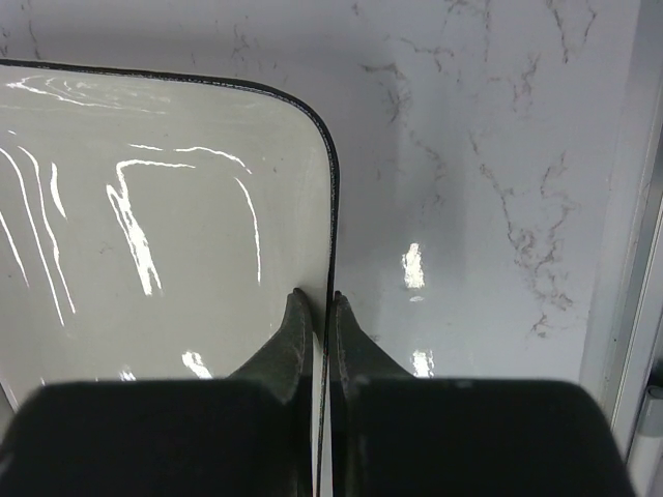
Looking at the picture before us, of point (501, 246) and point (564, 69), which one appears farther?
point (501, 246)

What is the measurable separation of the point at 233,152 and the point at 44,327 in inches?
5.37

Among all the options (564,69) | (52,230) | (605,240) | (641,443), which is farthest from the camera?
(641,443)

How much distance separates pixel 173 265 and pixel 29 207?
0.213 ft

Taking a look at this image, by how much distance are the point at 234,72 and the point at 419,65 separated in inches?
2.40

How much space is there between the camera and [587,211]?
14.1 cm

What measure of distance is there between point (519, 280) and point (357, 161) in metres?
0.078

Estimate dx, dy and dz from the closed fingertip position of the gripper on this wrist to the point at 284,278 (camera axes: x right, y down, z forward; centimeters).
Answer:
(-1.6, -0.9, 1.5)

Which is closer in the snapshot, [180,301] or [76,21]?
[76,21]

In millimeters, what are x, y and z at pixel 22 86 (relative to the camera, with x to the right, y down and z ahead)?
(-113, -60, 147)

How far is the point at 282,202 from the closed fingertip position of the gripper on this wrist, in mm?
41

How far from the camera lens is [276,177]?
14.8 centimetres

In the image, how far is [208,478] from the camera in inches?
1.15

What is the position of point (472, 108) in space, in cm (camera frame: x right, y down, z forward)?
(4.7, -4.6, 13.1)

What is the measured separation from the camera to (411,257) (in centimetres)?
15.9

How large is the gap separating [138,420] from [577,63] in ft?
0.477

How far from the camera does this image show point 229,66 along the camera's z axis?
13.5 centimetres

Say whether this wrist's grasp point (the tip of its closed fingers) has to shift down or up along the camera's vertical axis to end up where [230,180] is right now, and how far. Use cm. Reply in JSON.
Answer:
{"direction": "up", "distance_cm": 4.6}

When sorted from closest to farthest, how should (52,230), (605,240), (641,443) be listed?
(605,240) < (52,230) < (641,443)

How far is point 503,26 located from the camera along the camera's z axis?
0.120 m

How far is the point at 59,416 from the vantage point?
0.032m

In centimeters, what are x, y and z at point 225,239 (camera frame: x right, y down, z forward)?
(-4.1, -0.4, 16.1)

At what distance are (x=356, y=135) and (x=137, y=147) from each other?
8.2 centimetres

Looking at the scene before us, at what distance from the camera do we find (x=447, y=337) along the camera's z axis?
0.572ft

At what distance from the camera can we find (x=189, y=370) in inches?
7.60

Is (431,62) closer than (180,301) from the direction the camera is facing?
Yes

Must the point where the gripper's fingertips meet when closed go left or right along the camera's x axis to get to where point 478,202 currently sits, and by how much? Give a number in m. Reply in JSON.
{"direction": "right", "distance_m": 0.055}
